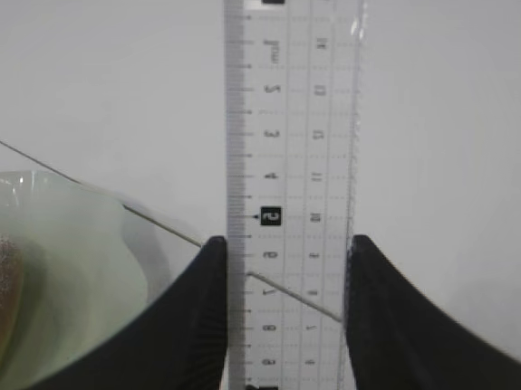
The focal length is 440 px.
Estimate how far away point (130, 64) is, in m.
0.528
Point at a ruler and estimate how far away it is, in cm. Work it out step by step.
Pixel: (294, 19)
Endpoints: (227, 178), (352, 178)
Apparent span = 352 - 227 = 125 px
Actual span: about 3.1 cm
Depth = focal length * actual span / apparent span = 440 * 3.1 / 125 = 10.9 cm
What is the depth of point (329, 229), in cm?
11.4
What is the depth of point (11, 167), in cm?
40.5
